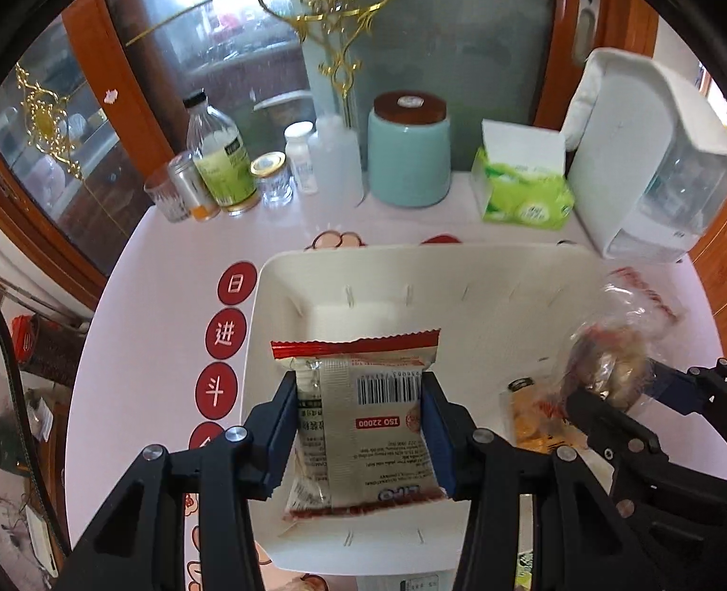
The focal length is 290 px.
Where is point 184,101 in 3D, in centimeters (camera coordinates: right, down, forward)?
(-21.7, -24.3, 24.8)

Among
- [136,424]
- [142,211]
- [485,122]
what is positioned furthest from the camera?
[142,211]

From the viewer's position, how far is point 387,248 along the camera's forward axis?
0.236m

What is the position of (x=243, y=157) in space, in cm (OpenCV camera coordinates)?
(-16.2, -19.1, 34.3)

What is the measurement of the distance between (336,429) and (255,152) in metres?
0.446

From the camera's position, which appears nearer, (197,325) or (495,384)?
(495,384)

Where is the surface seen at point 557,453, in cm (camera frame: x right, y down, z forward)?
(5.5, 4.4, 6.0)

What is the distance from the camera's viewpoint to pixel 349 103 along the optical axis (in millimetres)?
356

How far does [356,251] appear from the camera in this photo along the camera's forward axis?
0.783 feet

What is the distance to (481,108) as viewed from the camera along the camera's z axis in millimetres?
352

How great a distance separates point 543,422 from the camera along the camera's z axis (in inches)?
7.50

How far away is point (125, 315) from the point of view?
33.0 cm

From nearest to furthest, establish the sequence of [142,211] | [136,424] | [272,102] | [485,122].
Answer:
[136,424]
[485,122]
[272,102]
[142,211]

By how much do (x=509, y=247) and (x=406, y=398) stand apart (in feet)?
0.622

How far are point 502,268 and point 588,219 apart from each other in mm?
221

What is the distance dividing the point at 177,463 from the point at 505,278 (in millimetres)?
292

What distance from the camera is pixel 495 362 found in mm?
263

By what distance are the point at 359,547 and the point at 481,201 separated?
0.404 m

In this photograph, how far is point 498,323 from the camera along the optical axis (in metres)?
0.283

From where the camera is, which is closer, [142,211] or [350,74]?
[350,74]

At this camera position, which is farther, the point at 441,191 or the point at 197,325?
the point at 441,191

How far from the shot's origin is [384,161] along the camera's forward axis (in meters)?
0.326

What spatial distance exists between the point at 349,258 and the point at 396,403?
163mm
